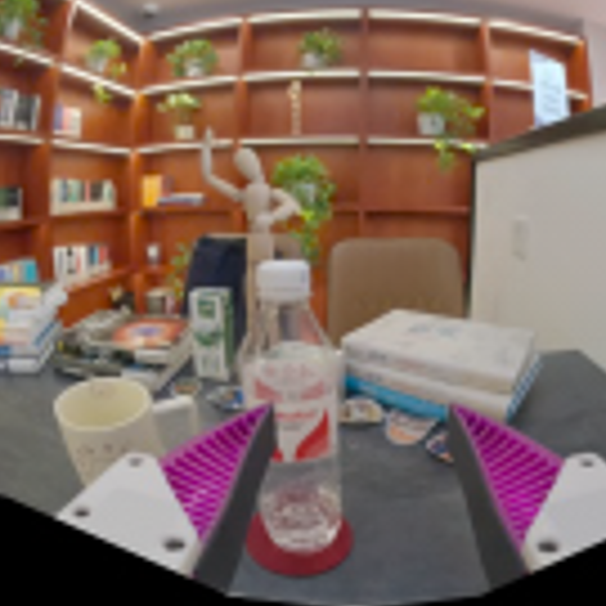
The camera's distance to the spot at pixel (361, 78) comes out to 2.0 m.
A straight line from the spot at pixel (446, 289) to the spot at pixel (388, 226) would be 1.4 m long.
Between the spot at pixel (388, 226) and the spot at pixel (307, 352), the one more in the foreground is the spot at pixel (307, 352).
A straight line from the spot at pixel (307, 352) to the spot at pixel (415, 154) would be 2.3 m long.
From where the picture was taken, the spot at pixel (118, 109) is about 2.3 m away.
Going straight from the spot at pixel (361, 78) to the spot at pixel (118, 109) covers 1.7 m.
